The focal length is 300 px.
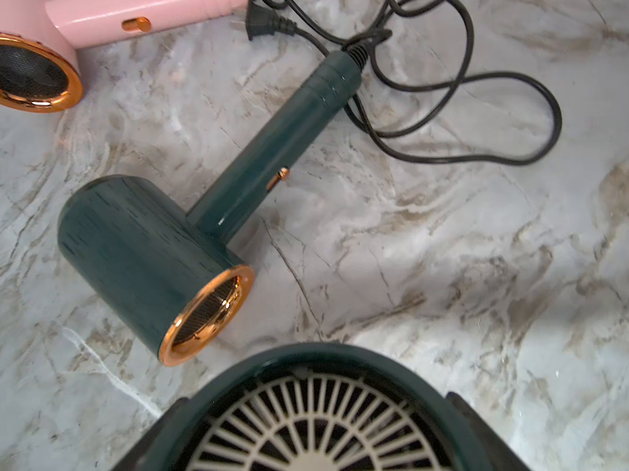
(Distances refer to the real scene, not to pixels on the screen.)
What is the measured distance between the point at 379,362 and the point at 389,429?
13 mm

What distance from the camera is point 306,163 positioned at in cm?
25.7

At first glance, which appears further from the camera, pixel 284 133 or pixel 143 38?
pixel 143 38

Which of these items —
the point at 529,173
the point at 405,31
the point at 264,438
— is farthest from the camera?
the point at 405,31

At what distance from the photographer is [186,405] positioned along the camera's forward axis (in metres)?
0.07

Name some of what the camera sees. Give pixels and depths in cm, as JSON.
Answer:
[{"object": "pink dryer", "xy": [11, 51], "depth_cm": 24.2}, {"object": "spare dryer", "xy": [152, 257], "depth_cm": 17.8}]

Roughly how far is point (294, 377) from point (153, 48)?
33.0cm

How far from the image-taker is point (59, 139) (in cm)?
28.1

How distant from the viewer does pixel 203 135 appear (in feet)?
0.89

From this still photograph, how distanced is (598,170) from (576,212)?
0.04 metres

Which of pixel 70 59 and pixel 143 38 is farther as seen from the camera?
pixel 143 38

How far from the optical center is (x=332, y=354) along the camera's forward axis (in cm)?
7.6

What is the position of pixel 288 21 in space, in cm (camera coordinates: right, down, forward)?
(-2.3, -18.1, 27.8)

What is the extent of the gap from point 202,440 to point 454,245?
21.6 centimetres

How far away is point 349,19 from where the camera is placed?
0.28m

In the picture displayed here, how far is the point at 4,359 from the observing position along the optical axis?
0.24 metres

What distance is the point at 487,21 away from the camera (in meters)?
0.27

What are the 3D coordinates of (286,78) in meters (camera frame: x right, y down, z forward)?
(-0.025, -0.131, 0.275)
